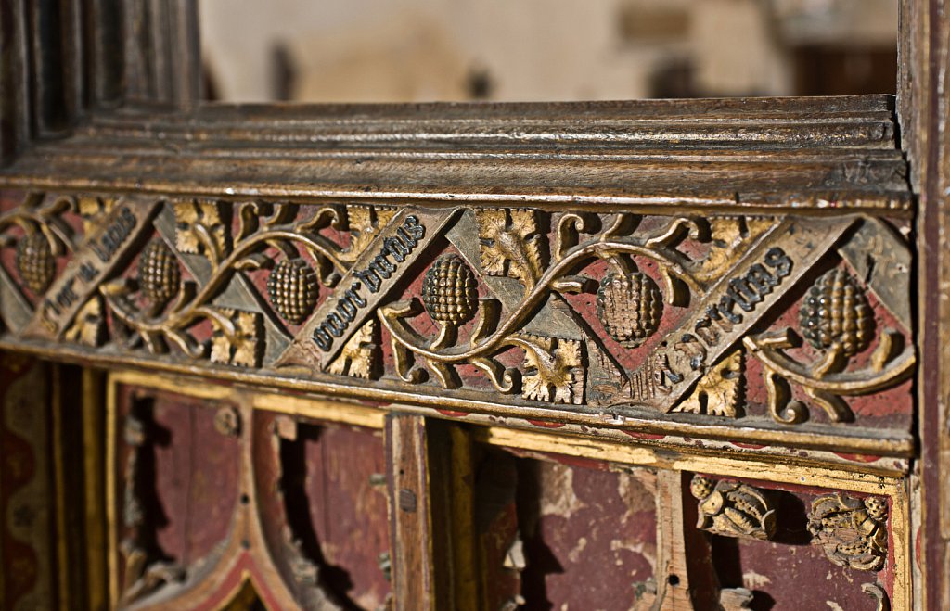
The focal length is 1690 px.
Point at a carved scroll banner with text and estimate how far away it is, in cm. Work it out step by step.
Position in the image: (734, 309)
Opposite edges: (635, 401), (845, 217)
Size in pixels = √((845 − 635)² + (401 − 217)²) = 279 px
True size ≈ 14.4 cm
Distance from the camera = focal length × true size / size in pixels = 1690 × 14.4 / 279 = 87.2 cm
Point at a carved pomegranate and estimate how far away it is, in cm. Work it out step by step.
Position in the image: (837, 314)
Opposite edges: (825, 273), (850, 356)
Size in pixels = √((850 − 825)² + (356 − 273)²) = 87 px
True size ≈ 4.3 cm
Distance from the camera = focal length × true size / size in pixels = 1690 × 4.3 / 87 = 83.5 cm
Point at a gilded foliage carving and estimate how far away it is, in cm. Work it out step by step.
Position in the image: (852, 530)
Opposite edges: (814, 502), (886, 556)
Size in pixels = √((886 − 814)² + (556 − 502)²) = 90 px
True size ≈ 4.9 cm
Distance from the camera = focal length × true size / size in pixels = 1690 × 4.9 / 90 = 92.0 cm
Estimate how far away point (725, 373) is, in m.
0.89
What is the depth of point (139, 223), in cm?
109.0
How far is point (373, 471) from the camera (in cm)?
110.6
